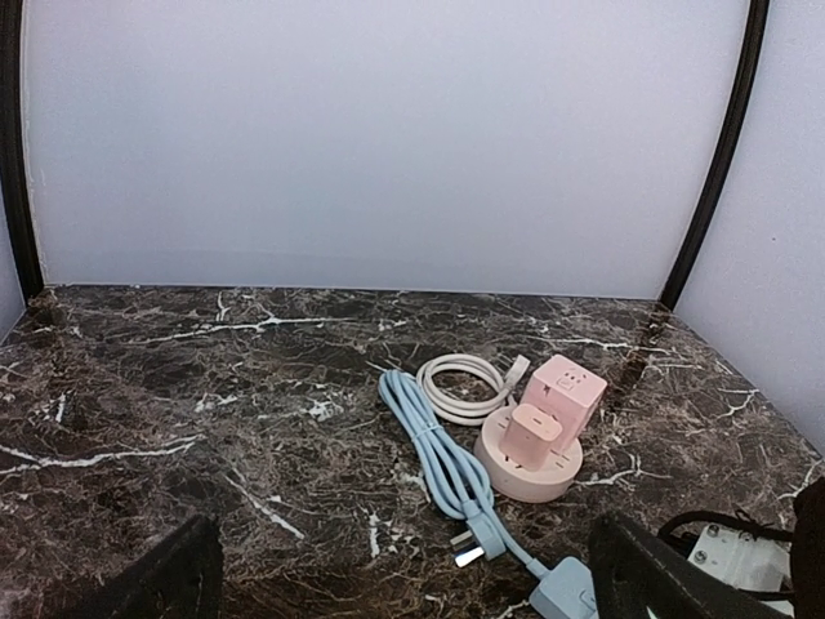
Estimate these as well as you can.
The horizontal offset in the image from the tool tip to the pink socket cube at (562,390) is 133 mm to the right.
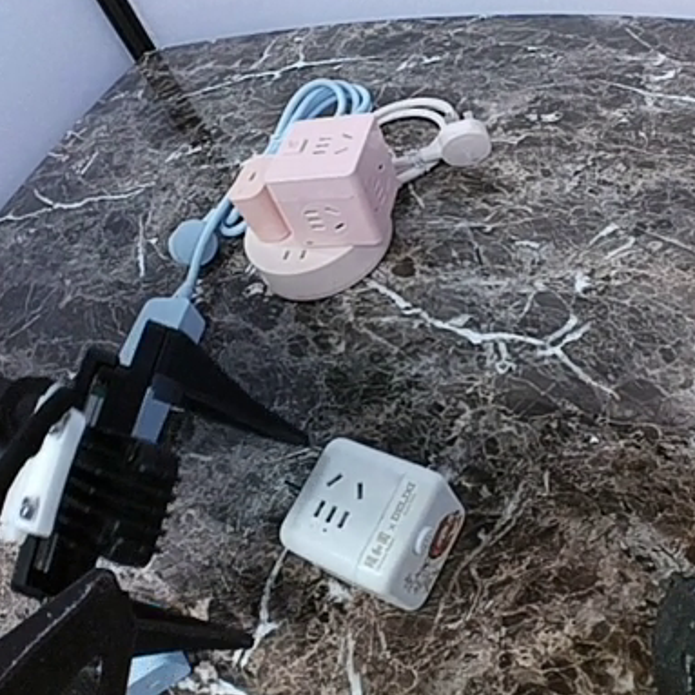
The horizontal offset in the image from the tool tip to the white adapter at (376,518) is 8 mm to the left.
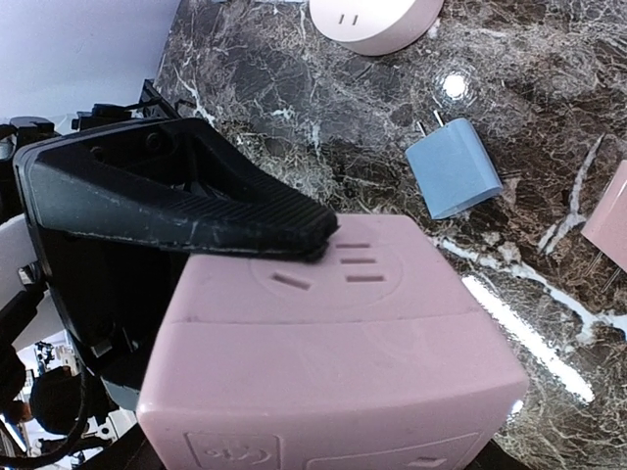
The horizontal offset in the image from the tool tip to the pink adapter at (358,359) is 7 mm to the right.
